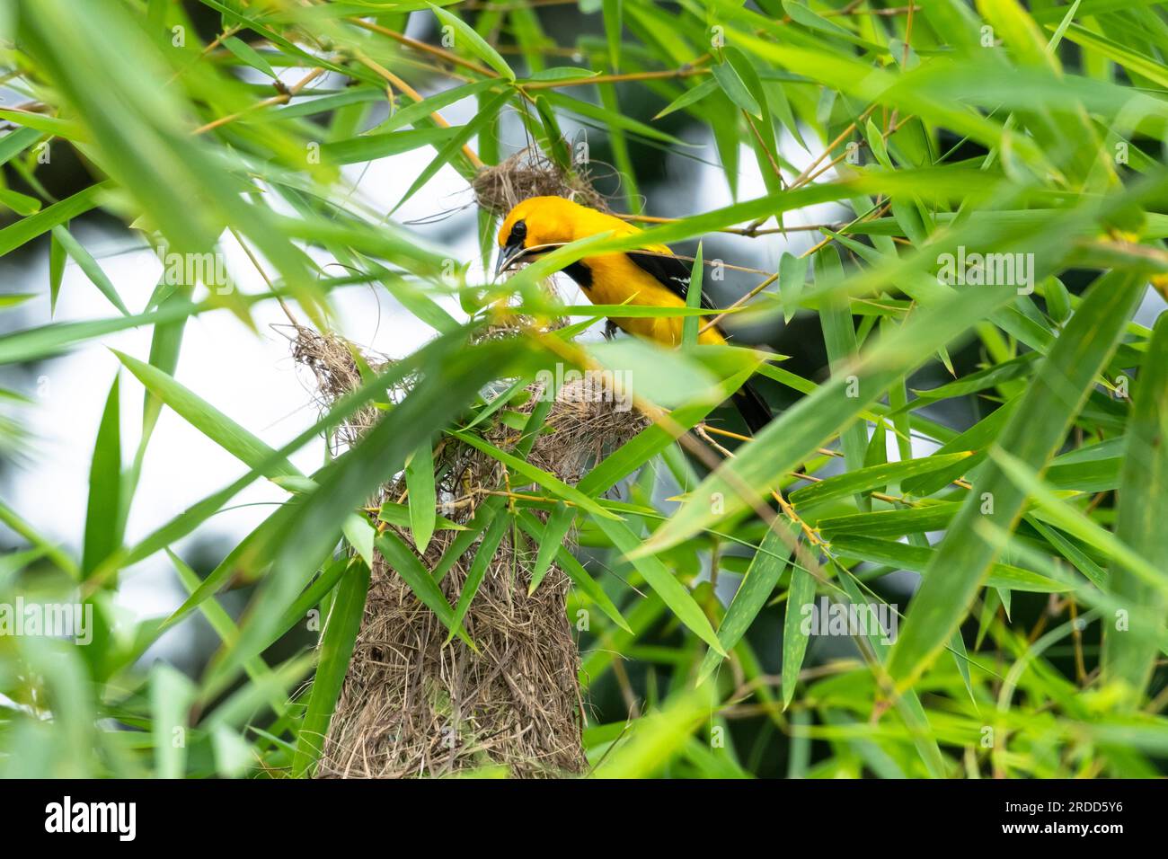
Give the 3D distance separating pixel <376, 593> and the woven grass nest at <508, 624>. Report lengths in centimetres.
6.9 cm
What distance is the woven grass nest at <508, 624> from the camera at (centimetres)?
75.8 cm
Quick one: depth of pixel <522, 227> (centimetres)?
94.7 cm
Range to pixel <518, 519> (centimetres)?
75.7 cm
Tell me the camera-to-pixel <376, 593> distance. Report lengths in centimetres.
77.2 cm
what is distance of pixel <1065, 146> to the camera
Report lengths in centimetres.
57.4 cm
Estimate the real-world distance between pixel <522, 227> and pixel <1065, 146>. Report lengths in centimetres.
43.0 cm
